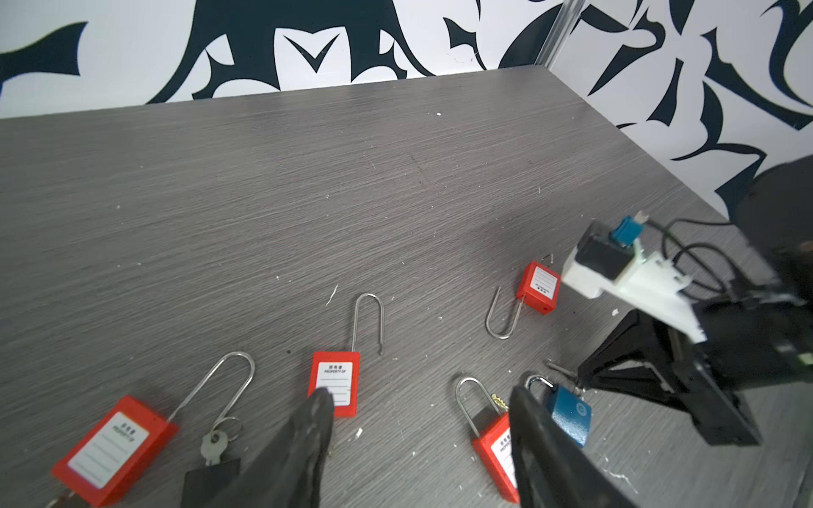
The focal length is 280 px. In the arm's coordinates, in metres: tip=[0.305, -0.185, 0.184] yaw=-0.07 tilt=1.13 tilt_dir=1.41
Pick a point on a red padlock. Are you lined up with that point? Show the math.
Red padlock: at (492, 443)
Going straight down, the gripper lands at: (374, 447)
Offset right in the image ≈ 0.094 m
Offset up in the image ≈ 0.002 m
Image right, in the arm's axes = (cos(yaw), sin(yaw)) = (cos(-0.07), sin(-0.07)) = (0.998, -0.070)
Image up, in the arm's axes = (-sin(yaw), cos(yaw)) = (0.070, 0.998)
Move = offset right · image right + offset up · image up = 0.094 · (0.998, -0.070) + 0.002 · (0.070, 0.998) = (0.094, -0.005) m
Goal = tip + move = (0.305, -0.185) + (0.094, -0.005) = (0.399, -0.190) m
Length of the move = √(0.094² + (-0.005)²) = 0.094 m
Lined up (within 0.02 m)? 0.094 ≥ 0.02, so no
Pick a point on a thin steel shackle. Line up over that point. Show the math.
Thin steel shackle: at (365, 293)
Going straight down, the gripper lands at: (374, 447)
Offset right in the image ≈ -0.019 m
Offset up in the image ≈ 0.124 m
Image right, in the arm's axes = (cos(yaw), sin(yaw)) = (cos(-0.07), sin(-0.07)) = (0.998, -0.070)
Image up, in the arm's axes = (-sin(yaw), cos(yaw)) = (0.070, 0.998)
Move = offset right · image right + offset up · image up = -0.019 · (0.998, -0.070) + 0.124 · (0.070, 0.998) = (-0.010, 0.125) m
Goal = tip + move = (0.305, -0.185) + (-0.010, 0.125) = (0.295, -0.060) m
Length of the move = √((-0.010)² + 0.125²) = 0.125 m
Lined up to begin with (within 0.02 m)? 0.125 ≥ 0.02, so no
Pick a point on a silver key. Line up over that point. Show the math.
Silver key: at (216, 440)
Going straight down, the gripper lands at: (374, 447)
Offset right in the image ≈ -0.117 m
Offset up in the image ≈ 0.004 m
Image right, in the arm's axes = (cos(yaw), sin(yaw)) = (cos(-0.07), sin(-0.07)) = (0.998, -0.070)
Image up, in the arm's axes = (-sin(yaw), cos(yaw)) = (0.070, 0.998)
Move = offset right · image right + offset up · image up = -0.117 · (0.998, -0.070) + 0.004 · (0.070, 0.998) = (-0.116, 0.012) m
Goal = tip + move = (0.305, -0.185) + (-0.116, 0.012) = (0.189, -0.173) m
Length of the move = √((-0.116)² + 0.012²) = 0.117 m
Lined up to begin with (within 0.02 m)? 0.117 ≥ 0.02, so no
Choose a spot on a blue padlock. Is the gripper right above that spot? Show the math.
Blue padlock: at (571, 411)
Going straight down, the gripper lands at: (374, 447)
Offset right in the image ≈ 0.180 m
Offset up in the image ≈ 0.026 m
Image right, in the arm's axes = (cos(yaw), sin(yaw)) = (cos(-0.07), sin(-0.07)) = (0.998, -0.070)
Image up, in the arm's axes = (-sin(yaw), cos(yaw)) = (0.070, 0.998)
Move = offset right · image right + offset up · image up = 0.180 · (0.998, -0.070) + 0.026 · (0.070, 0.998) = (0.181, 0.013) m
Goal = tip + move = (0.305, -0.185) + (0.181, 0.013) = (0.486, -0.172) m
Length of the move = √(0.181² + 0.013²) = 0.181 m
Lined up (within 0.02 m)? 0.181 ≥ 0.02, so no
